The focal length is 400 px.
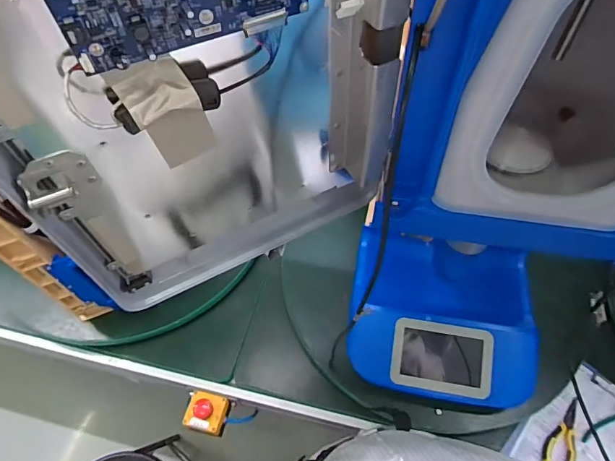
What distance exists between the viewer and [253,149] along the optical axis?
31.32 inches

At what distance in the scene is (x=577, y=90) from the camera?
50.6cm

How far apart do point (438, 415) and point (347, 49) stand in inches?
28.62

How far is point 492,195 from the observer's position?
0.44 m

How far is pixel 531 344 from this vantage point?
833 millimetres

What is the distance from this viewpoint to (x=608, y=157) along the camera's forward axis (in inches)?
19.79

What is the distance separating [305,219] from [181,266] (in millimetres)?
174

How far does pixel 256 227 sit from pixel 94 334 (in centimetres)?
61.0

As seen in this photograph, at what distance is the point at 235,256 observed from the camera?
551mm

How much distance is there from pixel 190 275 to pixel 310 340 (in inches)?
17.39

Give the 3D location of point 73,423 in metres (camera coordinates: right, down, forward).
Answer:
(-1.078, 0.888, 1.939)

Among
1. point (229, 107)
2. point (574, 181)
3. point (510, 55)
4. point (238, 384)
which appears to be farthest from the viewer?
point (238, 384)

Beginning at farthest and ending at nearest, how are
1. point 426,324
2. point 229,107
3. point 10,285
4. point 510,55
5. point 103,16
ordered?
point 10,285 > point 426,324 > point 229,107 > point 510,55 > point 103,16

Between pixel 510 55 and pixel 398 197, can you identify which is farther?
pixel 398 197

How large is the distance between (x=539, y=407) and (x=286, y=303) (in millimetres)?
574

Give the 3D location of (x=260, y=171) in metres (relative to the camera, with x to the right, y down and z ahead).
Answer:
(-0.095, -0.121, 0.821)

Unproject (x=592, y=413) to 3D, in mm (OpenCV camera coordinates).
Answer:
(594, 381, 851)

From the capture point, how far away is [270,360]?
93.4 centimetres

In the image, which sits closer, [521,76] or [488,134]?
[521,76]

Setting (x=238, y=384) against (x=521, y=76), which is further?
(x=238, y=384)

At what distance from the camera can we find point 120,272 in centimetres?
47.8

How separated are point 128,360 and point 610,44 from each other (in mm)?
1045

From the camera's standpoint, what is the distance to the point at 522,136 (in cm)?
52.3
